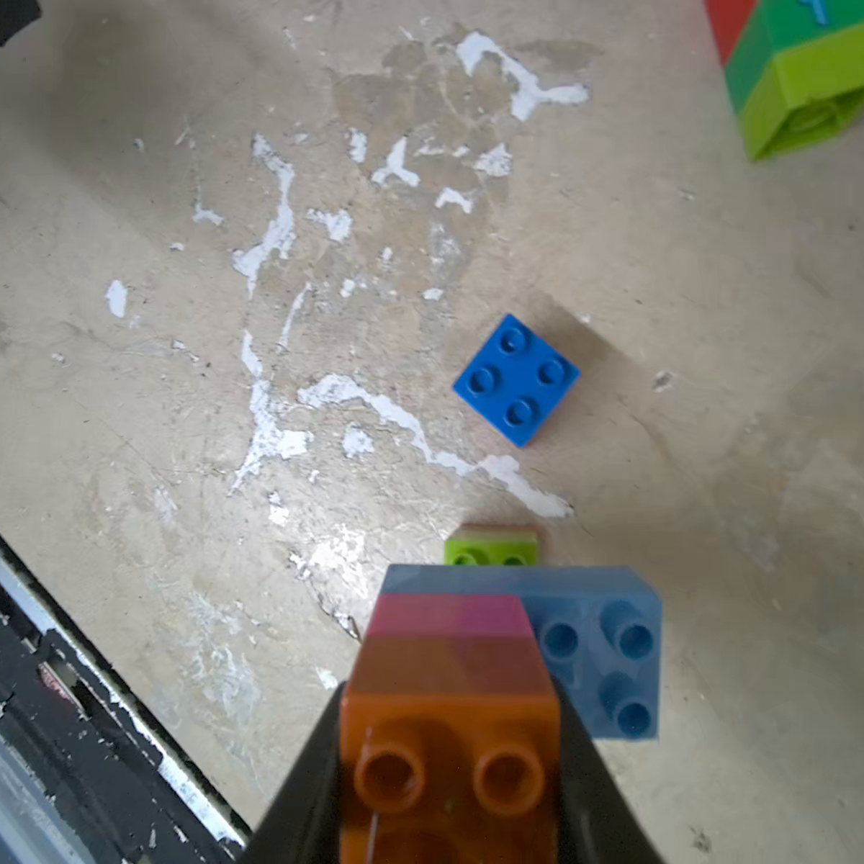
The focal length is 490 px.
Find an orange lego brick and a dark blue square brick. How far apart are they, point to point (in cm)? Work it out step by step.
Orange lego brick: at (451, 703), depth ≈ 6.9 cm
Dark blue square brick: at (518, 376), depth ≈ 16.4 cm
Offset across the image ≈ 5.9 cm
Depth offset = 16.4 - 6.9 = 9.5 cm
Straight-line distance = √(offset across the image² + depth offset²) = √(5.9² + 9.5²) = 11.2 cm
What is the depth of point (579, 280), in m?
0.200
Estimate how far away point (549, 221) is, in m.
0.203
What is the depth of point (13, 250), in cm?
25.4
